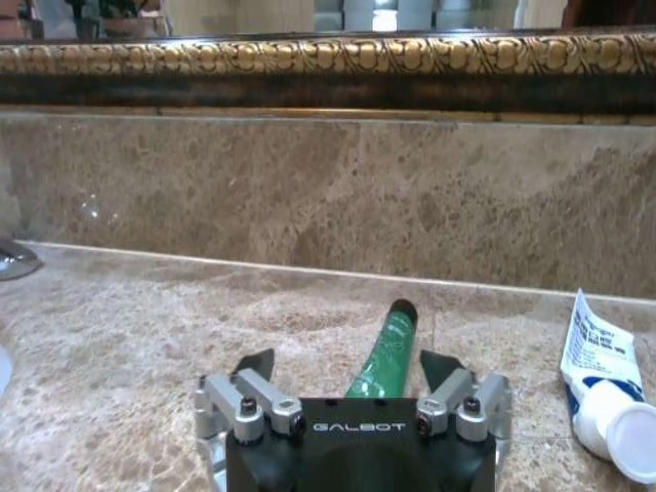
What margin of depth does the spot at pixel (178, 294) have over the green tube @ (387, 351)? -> Relative to the green tube @ (387, 351), the spot at pixel (178, 294) is further back by 103 mm.
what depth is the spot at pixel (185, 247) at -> The camera's distance to the spot at pixel (185, 247) comes out to 395 mm.
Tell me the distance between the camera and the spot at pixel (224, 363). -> By my estimate, the spot at pixel (224, 363) is 248 mm from the camera.
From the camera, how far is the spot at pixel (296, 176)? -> From where the picture was taken, the spot at pixel (296, 176) is about 351 mm away.
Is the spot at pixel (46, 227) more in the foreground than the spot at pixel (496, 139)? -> no
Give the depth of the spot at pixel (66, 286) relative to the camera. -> The spot at pixel (66, 286) is at a depth of 340 mm.
